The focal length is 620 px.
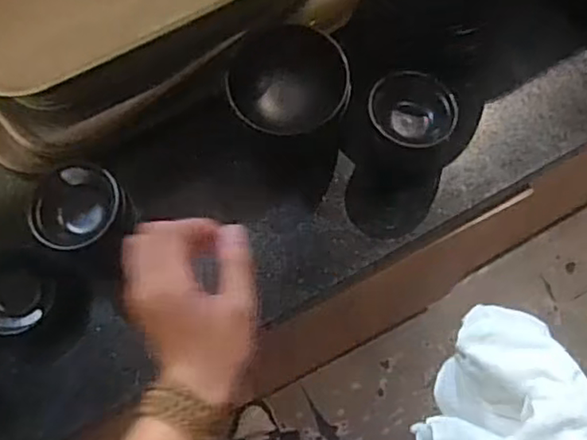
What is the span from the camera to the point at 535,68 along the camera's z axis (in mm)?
656

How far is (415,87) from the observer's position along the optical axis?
0.573m

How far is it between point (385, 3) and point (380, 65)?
6.1cm

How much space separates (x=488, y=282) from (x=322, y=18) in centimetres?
93.8

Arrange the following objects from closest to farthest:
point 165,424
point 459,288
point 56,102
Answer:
point 165,424, point 56,102, point 459,288

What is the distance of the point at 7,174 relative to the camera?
0.679 metres

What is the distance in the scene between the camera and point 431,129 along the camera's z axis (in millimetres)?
576

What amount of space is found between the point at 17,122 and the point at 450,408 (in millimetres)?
519

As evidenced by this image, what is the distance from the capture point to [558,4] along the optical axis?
63.5 cm

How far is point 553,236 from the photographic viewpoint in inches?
56.48

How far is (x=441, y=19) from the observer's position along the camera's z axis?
2.014ft

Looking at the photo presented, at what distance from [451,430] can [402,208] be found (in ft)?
0.727

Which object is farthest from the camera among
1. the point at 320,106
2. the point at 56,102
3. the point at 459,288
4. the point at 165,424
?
the point at 459,288

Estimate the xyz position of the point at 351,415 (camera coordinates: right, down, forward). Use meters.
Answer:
(0.134, 0.441, 1.385)

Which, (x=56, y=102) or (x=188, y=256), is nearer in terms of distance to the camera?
(x=188, y=256)

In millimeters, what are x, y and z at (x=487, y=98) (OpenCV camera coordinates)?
(207, -130, 647)

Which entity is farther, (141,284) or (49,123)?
(49,123)

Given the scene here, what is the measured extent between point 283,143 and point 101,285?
226mm

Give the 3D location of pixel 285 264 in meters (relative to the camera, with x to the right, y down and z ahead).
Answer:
(-0.006, 0.044, 0.621)

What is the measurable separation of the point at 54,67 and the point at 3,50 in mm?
53

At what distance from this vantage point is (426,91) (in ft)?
1.871

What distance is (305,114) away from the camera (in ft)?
1.899

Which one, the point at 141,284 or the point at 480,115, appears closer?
the point at 141,284
